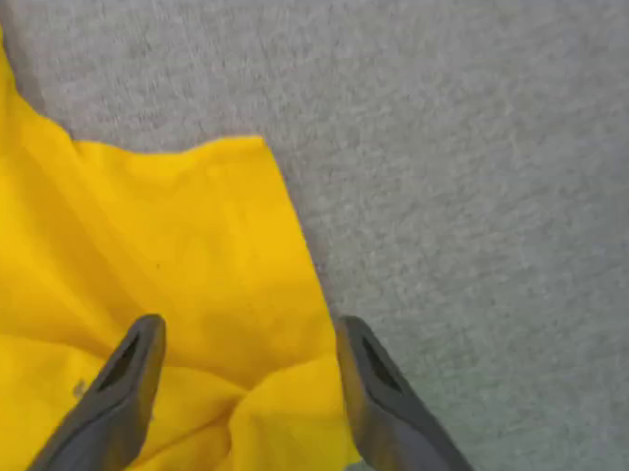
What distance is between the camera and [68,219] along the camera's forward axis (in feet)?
0.38

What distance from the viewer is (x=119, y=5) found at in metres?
0.14

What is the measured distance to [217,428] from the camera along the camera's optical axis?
0.351 ft

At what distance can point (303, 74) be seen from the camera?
129mm

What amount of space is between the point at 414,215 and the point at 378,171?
0.01 meters

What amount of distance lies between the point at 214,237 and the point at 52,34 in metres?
0.09

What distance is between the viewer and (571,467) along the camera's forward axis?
0.11m

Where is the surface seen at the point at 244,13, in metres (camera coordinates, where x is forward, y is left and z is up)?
(0.134, 0.020, 0.064)

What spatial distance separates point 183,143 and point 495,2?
0.09 m

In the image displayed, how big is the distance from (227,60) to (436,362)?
9.9 centimetres

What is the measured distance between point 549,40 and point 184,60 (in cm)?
9.8

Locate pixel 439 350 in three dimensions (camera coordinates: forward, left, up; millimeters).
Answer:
(117, -31, -29)

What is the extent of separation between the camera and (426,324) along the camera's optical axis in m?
0.12

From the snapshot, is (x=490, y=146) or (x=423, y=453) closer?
(x=423, y=453)

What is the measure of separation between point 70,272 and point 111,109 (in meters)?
0.05

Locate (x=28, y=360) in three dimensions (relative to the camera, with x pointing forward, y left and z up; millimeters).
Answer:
(103, 71, -31)

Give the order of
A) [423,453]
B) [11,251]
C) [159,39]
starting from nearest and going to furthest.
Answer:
[423,453] < [11,251] < [159,39]

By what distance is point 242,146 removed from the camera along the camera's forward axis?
12.1 centimetres

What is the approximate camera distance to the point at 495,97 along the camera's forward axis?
127mm

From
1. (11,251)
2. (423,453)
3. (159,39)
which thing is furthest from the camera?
(159,39)

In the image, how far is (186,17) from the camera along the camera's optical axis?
0.13m

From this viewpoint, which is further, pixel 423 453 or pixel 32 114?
pixel 32 114
